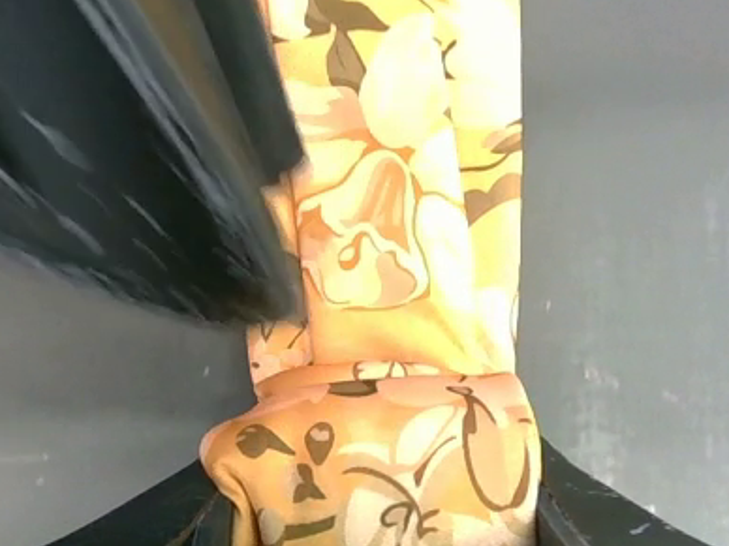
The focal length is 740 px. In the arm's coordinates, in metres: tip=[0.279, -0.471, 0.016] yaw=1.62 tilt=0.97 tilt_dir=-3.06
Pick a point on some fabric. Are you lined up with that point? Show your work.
Fabric: at (380, 468)
Going straight down, the gripper lands at: (384, 423)
Gap right in the image ≈ 0.002 m
Gap up in the image ≈ -0.004 m
Image right, in the arm's axes = (cos(yaw), sin(yaw)) = (cos(1.62), sin(1.62)) = (-0.049, 0.999)
Image up, in the arm's axes = (-sin(yaw), cos(yaw)) = (-0.999, -0.049)
Move = gap right * image right + gap up * image up = 0.002 * (-0.049, 0.999) + (-0.004) * (-0.999, -0.049) = (0.004, 0.002) m
New position = tip + move = (0.279, -0.471) + (0.004, 0.002) = (0.283, -0.469) m
Distance to move = sqrt(0.004^2 + 0.002^2) = 0.004 m
Lined up (within 0.02 m)? 0.004 < 0.02, so yes
